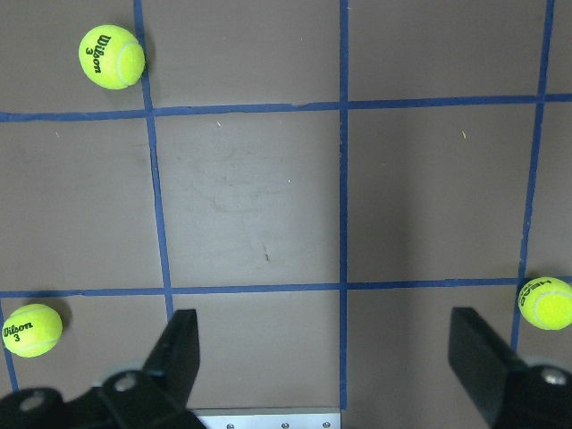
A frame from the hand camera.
[request] Does the camera see the point at (467, 25) from a shorter distance than the point at (477, 416)?
(1) Yes
(2) No
[reply] 1
[request] Find the real distance, not the image one, between the point at (315, 274) and the point at (467, 25).
(1) 0.077 meters
(2) 0.356 meters
(3) 0.166 meters
(4) 0.036 meters
[reply] 2
[request] Work out how far the point at (291, 63) is from the camera's viewpoint.
(1) 0.741 meters
(2) 0.497 meters
[reply] 2
